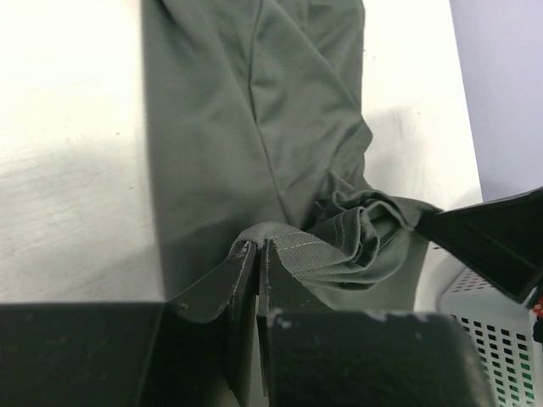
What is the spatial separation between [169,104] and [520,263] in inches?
9.08

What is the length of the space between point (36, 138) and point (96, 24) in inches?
2.66

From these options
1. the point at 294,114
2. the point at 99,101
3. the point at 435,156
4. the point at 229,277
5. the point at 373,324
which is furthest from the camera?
the point at 435,156

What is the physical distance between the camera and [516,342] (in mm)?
320

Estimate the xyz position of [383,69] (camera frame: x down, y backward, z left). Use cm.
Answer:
(-14.8, -35.4, -12.1)

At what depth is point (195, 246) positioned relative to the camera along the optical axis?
193mm

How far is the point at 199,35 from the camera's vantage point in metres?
0.20

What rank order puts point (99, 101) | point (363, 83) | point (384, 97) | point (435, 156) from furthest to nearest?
point (435, 156) > point (384, 97) > point (363, 83) > point (99, 101)

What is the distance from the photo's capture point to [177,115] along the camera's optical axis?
19.2 centimetres

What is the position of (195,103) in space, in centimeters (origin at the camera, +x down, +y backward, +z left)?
(-6.2, -19.7, 4.4)

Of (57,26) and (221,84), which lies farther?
(221,84)

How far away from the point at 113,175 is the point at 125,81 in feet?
0.17

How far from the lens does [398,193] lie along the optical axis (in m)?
0.36

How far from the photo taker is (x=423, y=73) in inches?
16.61

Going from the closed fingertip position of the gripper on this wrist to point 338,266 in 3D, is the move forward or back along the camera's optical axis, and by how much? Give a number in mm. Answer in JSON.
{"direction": "forward", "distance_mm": 30}

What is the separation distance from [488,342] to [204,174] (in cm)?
34.6

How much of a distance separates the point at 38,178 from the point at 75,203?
1.8cm

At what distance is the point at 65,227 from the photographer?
0.15 meters

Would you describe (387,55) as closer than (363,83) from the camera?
No

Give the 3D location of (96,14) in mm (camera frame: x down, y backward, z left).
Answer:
(-98, -167, 88)

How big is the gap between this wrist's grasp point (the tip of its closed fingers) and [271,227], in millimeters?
14

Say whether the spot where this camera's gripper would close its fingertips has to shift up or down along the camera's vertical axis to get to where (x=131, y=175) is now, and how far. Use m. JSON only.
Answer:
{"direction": "up", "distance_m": 0.034}

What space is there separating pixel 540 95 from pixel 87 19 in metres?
0.62

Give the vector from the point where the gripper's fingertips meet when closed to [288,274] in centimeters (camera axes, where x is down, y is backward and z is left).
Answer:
(0.3, 5.0, -1.1)

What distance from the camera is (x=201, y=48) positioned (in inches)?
7.84

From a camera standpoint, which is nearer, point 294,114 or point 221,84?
point 221,84

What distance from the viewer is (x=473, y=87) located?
1.852 feet
